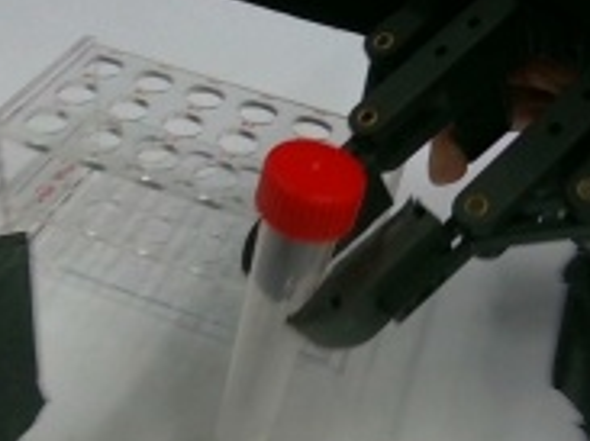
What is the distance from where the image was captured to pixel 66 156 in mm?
259

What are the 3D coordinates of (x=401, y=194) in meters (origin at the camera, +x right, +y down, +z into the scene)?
(0.057, -0.014, 0.387)

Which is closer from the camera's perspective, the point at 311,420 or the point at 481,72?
the point at 481,72

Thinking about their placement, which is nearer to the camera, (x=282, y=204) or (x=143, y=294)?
(x=282, y=204)

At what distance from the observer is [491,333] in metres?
0.32

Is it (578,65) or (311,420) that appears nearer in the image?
(578,65)

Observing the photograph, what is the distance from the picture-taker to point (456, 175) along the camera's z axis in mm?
211

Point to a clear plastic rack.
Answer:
(153, 168)

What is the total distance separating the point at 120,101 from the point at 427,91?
0.519 feet

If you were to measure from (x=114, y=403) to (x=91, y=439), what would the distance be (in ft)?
0.06

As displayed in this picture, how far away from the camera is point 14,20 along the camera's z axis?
18.05 inches

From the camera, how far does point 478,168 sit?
1.273 feet

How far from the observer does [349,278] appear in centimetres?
15.6

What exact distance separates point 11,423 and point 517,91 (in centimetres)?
16.9

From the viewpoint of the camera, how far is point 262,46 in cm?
48.0

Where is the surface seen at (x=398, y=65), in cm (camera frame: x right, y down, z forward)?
(2.6, -3.9, 18.3)

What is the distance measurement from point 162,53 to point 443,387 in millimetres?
284

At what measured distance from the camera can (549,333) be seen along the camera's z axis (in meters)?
0.33
